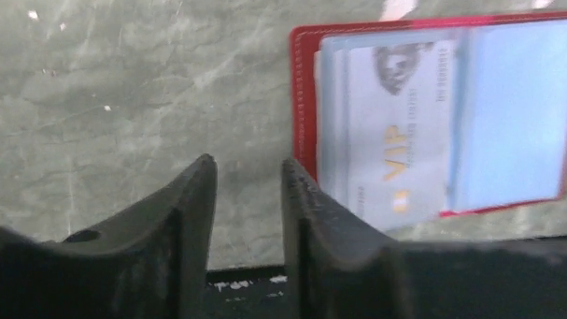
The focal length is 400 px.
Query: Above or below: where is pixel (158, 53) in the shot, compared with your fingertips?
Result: above
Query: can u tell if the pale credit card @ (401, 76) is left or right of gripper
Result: right
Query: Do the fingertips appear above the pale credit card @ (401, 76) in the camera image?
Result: no
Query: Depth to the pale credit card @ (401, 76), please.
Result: 17.8 cm
